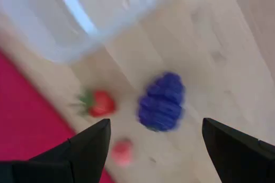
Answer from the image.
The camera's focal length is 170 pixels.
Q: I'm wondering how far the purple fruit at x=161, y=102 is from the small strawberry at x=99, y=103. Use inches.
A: 2.9 in
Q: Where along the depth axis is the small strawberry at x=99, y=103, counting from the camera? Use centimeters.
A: About 19.6 cm from the camera.
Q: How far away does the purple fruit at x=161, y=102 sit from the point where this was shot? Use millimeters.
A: That's 167 mm.
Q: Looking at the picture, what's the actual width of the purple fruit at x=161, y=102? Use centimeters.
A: Just about 4.7 cm.
